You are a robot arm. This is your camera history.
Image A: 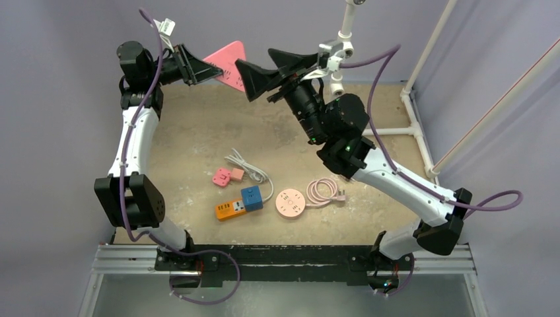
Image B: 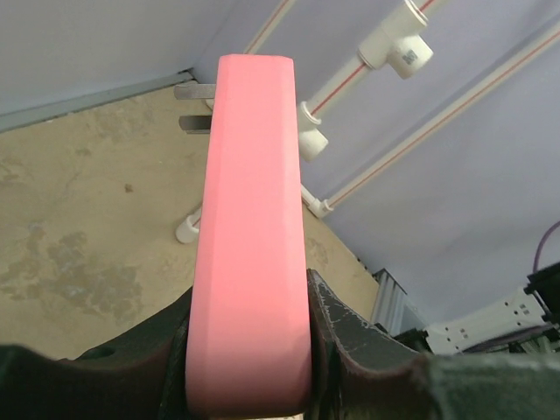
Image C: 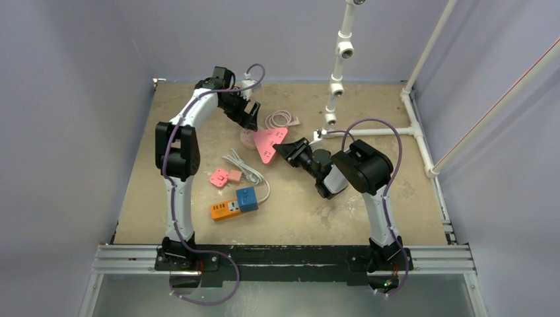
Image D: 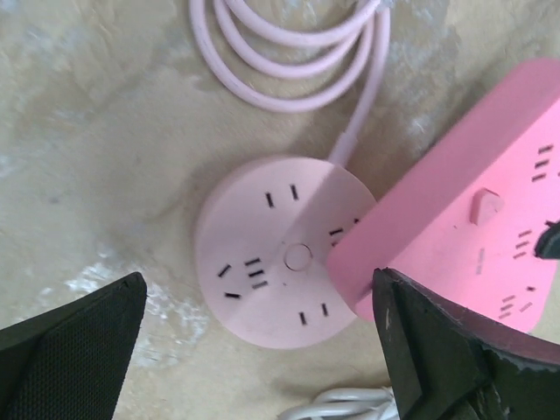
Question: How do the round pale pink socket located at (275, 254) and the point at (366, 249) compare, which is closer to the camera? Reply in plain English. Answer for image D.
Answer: Out of the round pale pink socket located at (275, 254) and the point at (366, 249), closest to the camera is the point at (366, 249).

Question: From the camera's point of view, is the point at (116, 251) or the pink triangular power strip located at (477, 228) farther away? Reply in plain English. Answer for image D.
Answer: Out of the pink triangular power strip located at (477, 228) and the point at (116, 251), the one further from the camera is the point at (116, 251).

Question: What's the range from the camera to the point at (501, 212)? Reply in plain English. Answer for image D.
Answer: The scene depth at the point at (501, 212) is 15.5 cm.

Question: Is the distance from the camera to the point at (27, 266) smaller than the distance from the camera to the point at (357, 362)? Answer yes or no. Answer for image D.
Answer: yes

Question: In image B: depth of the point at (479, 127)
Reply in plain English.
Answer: In camera coordinates, the point at (479, 127) has a depth of 77.7 cm.

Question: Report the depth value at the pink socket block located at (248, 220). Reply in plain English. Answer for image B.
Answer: The depth of the pink socket block located at (248, 220) is 11.1 cm.

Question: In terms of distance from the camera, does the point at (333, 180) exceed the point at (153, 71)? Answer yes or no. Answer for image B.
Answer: yes

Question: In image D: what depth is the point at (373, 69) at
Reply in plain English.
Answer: The estimated depth of the point at (373, 69) from the camera is 21.1 cm.

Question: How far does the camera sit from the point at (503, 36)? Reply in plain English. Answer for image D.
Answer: The z-distance from the camera to the point at (503, 36) is 23.0 cm.

